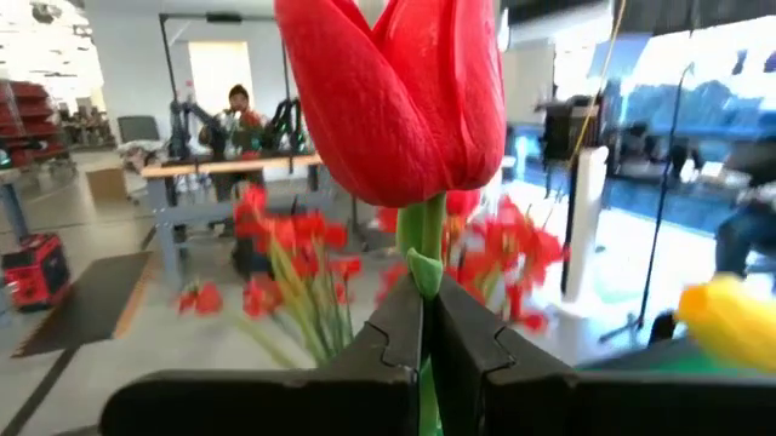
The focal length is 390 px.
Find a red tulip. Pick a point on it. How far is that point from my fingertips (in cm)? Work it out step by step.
Where the fingertips would meet: pixel (428, 290), depth ≈ 11.0 cm
Red tulip: pixel (400, 91), depth ≈ 8.6 cm
Forward = object depth - fingertip depth = 8.6 - 11.0 = -2.4 cm
Right of the fingertips ≈ -0.8 cm
Down from the fingertips ≈ -4.8 cm
Distance = √(forward² + right² + down²) = √((-2.4)² + (-0.8)² + (-4.8)²) = 5.4 cm
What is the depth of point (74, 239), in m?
3.721
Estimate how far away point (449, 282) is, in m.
0.097
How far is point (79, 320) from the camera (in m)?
2.372
